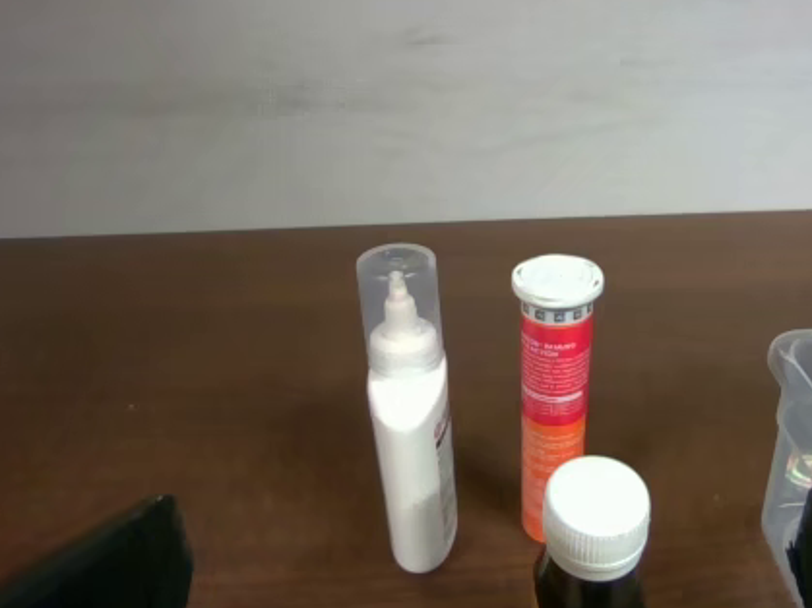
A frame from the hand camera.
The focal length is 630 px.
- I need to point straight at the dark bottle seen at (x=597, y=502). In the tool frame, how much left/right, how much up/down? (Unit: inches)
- right 1.1 inches, then down 2.2 inches
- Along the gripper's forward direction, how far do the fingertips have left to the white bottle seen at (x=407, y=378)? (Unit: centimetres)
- 13.4 centimetres
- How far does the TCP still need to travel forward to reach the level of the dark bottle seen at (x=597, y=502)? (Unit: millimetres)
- 62 millimetres
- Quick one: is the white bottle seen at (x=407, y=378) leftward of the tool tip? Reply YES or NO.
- YES
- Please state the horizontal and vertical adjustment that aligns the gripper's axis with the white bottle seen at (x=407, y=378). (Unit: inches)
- left 1.3 inches, then down 2.4 inches
